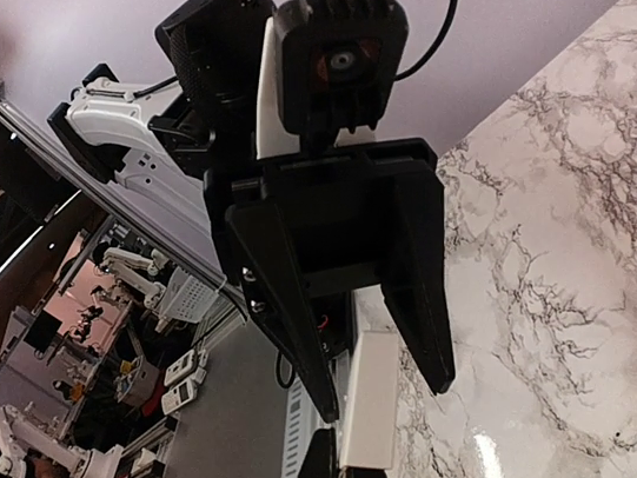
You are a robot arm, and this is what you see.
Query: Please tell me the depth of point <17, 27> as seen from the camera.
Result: Roughly 550 mm
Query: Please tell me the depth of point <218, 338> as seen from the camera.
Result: Roughly 867 mm
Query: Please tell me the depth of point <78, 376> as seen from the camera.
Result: Roughly 2637 mm
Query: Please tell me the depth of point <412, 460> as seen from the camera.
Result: Roughly 296 mm
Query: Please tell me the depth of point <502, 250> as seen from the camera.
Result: Roughly 373 mm
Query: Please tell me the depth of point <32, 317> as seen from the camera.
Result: Roughly 2881 mm
